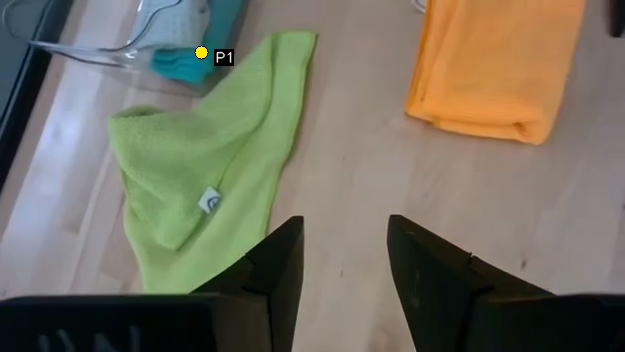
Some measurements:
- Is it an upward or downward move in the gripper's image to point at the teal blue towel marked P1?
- up
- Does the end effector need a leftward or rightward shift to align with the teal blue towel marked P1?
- left
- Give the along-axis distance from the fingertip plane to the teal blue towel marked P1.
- roughly 220mm
